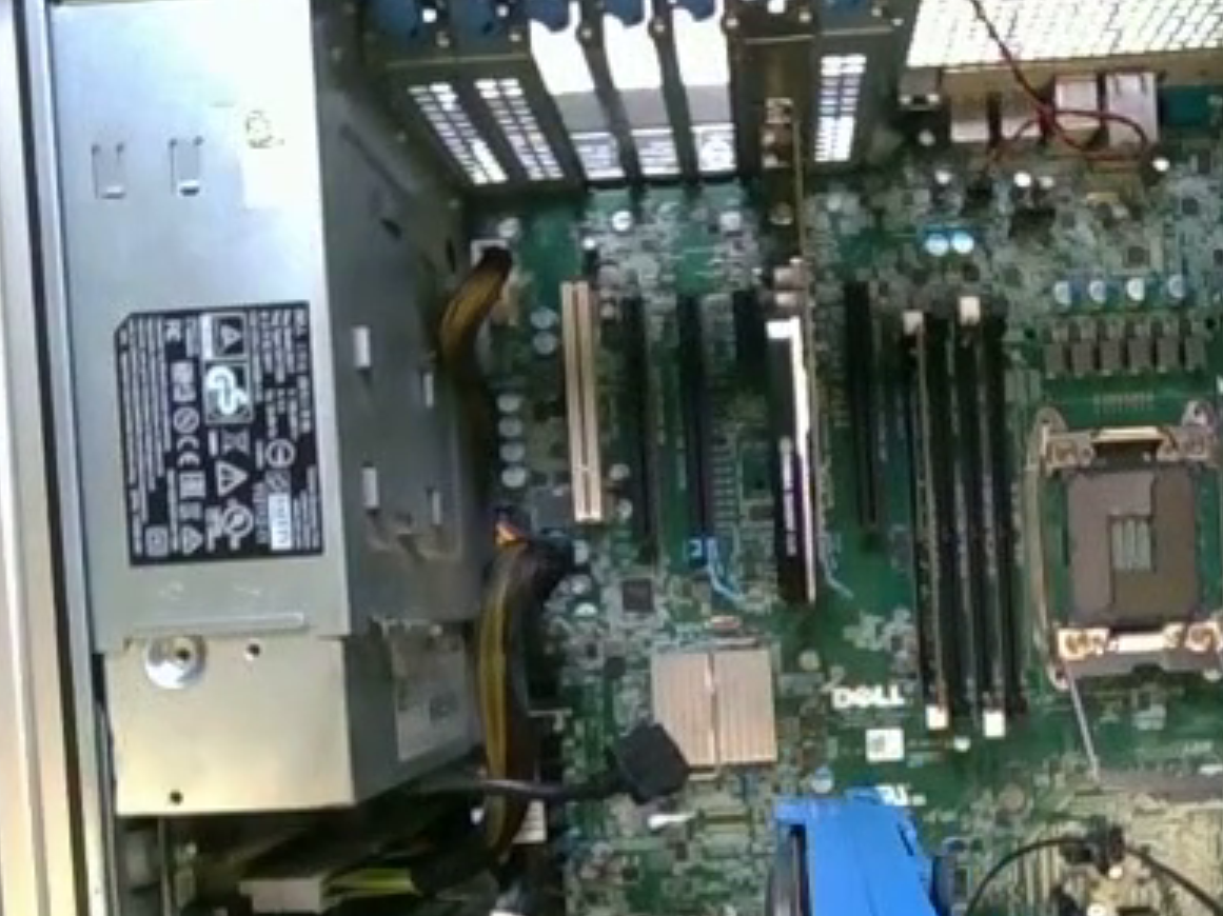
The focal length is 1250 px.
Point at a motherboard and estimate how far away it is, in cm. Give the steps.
Location: (965, 516)
Edges: (909, 147), (966, 884)
Span in the image = sqrt((966 - 909)^2 + (884 - 147)^2) = 739 px
Physical span: about 27.4 cm
Distance from the camera = focal length * physical span / span in the image = 1250 * 27.4 / 739 = 46.3 cm
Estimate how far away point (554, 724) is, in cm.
46.1
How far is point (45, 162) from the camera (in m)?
0.31
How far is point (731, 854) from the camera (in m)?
0.47
